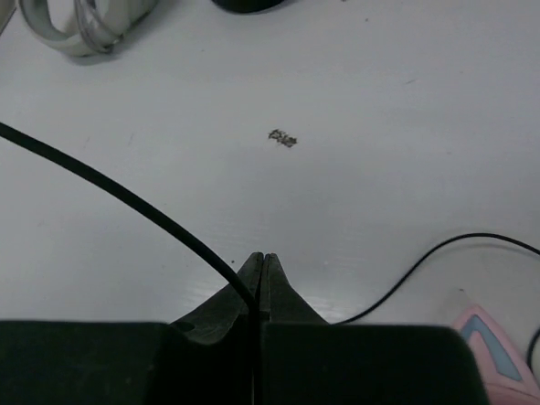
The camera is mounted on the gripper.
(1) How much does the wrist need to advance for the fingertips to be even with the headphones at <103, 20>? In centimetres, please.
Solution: 36.0
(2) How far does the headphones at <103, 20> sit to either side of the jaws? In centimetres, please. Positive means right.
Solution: -20.0
